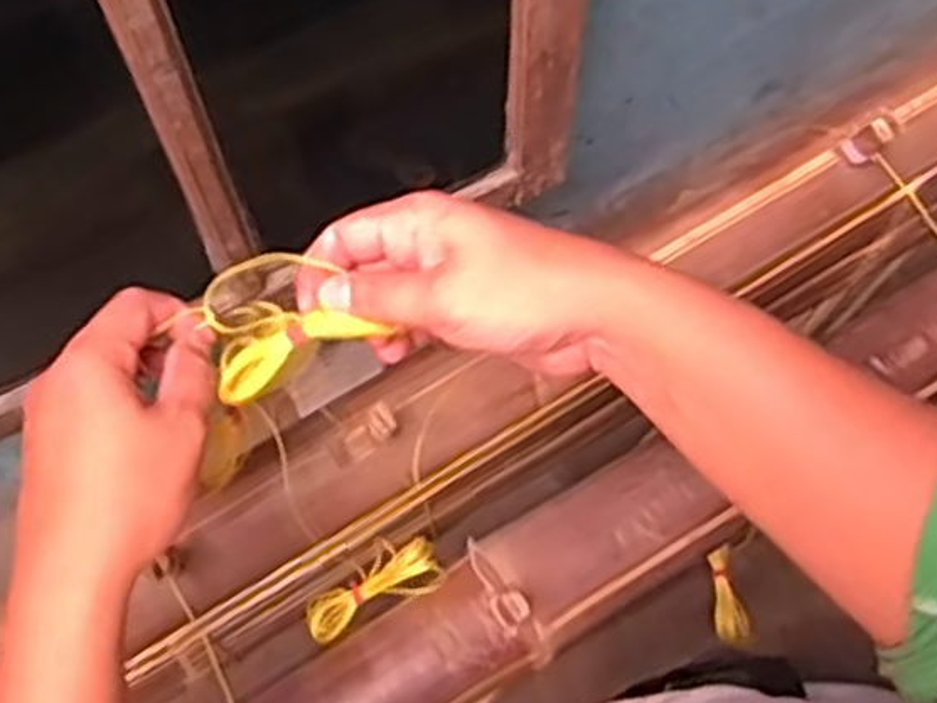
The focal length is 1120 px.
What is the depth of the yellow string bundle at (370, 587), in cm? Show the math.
Edge pixels: (306, 629), (435, 553)
Real size: about 8.5 cm
Size in pixels = sqrt((435 - 306)^2 + (629 - 553)^2) = 150 px
Depth = focal length * real size / size in pixels = 1120 * 8.5 / 150 = 63.5 cm
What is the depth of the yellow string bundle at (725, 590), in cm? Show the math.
Edge pixels: (712, 549), (739, 648)
Real size: about 6.4 cm
Size in pixels = sqrt((739 - 712)^2 + (648 - 549)^2) = 103 px
Depth = focal length * real size / size in pixels = 1120 * 6.4 / 103 = 69.6 cm
